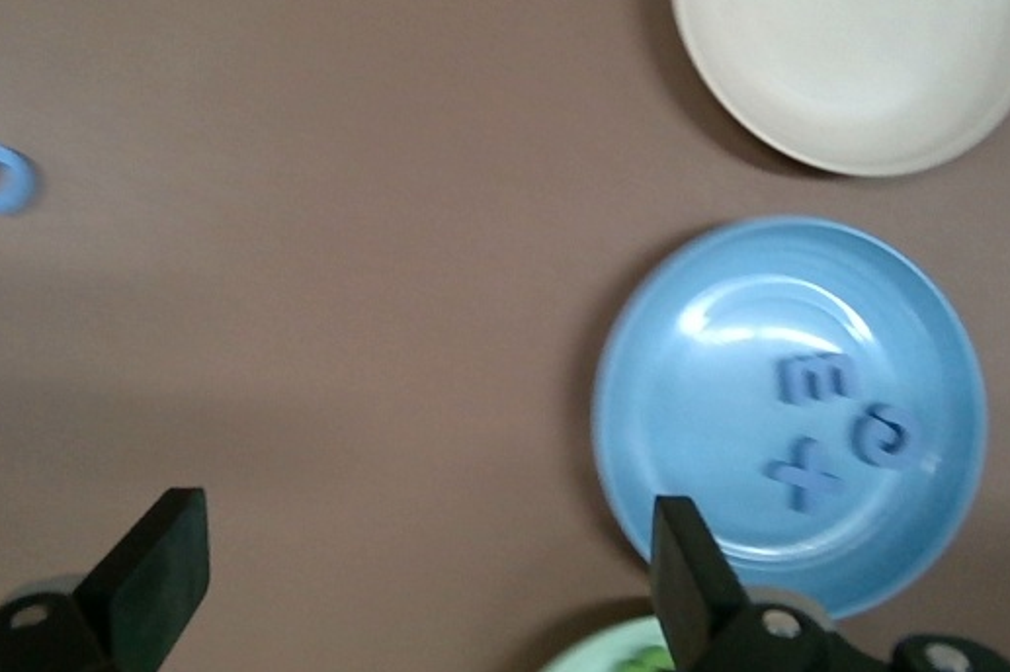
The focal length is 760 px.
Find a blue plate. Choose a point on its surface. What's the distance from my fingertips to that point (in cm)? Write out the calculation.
Where the fingertips would meet: pixel (431, 531), depth ≈ 16.4 cm
Blue plate: pixel (792, 383), depth ≈ 38.1 cm
Forward = object depth - fingertip depth = 38.1 - 16.4 = 21.7 cm
Right of the fingertips ≈ 16.9 cm
Down from the fingertips ≈ 0.8 cm
Total distance = √(forward² + right² + down²) = √(21.7² + 16.9² + 0.8²) = 27.5 cm
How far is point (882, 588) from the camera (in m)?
0.361
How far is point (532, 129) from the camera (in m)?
0.379
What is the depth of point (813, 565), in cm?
37.0
